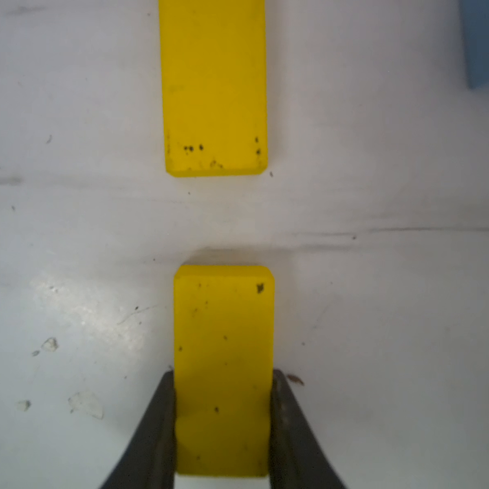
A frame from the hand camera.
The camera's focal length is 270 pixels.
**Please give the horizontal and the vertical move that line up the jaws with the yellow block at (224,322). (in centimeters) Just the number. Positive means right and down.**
(+0.1, -3.1)

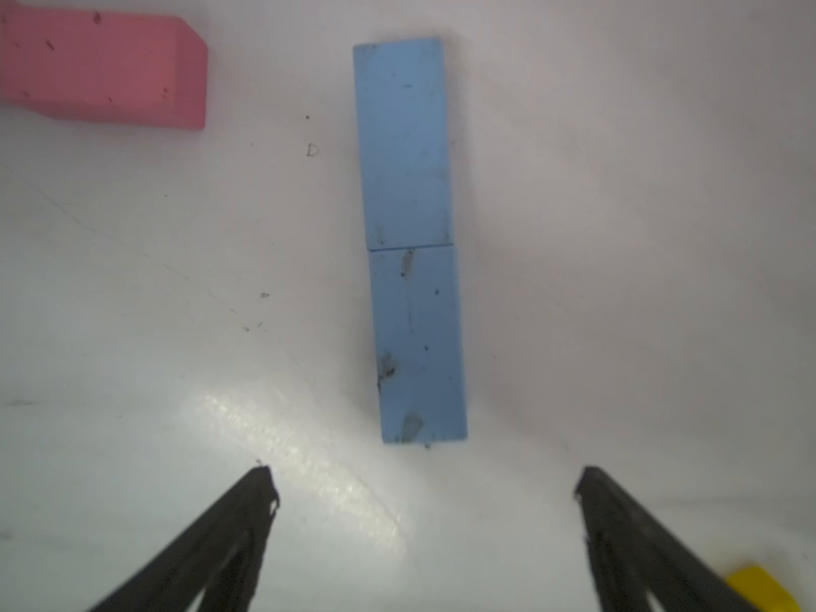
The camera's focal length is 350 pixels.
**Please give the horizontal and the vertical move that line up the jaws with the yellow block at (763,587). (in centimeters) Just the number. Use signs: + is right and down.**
(+12.1, +5.3)

